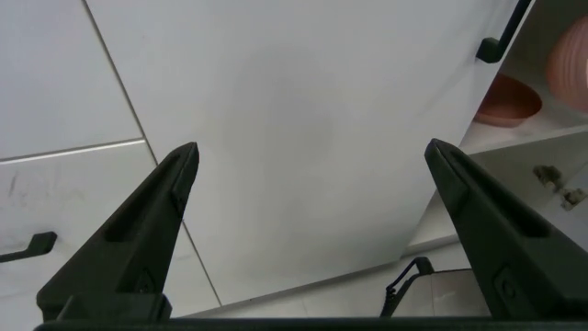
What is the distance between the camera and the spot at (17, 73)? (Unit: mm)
The camera is 189 mm from the spot at (17, 73).
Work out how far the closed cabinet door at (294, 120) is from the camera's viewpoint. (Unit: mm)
It's about 274 mm away.
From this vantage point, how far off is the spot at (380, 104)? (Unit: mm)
I'd estimate 291 mm.
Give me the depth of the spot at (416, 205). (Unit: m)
Estimated at 0.457 m.
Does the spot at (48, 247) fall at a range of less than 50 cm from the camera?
yes
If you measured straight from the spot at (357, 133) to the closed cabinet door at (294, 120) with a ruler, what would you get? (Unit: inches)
About 3.0 in apart.
